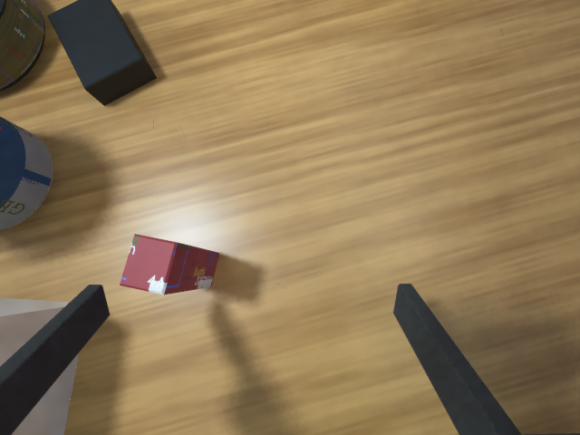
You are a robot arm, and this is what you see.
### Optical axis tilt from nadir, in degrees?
11 degrees

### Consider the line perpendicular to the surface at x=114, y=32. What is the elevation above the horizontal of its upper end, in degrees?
90 degrees

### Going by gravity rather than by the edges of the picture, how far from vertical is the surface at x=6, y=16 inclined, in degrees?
0 degrees

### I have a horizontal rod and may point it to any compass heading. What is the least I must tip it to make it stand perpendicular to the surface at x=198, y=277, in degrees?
0 degrees

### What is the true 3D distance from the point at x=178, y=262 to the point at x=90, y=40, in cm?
16 centimetres

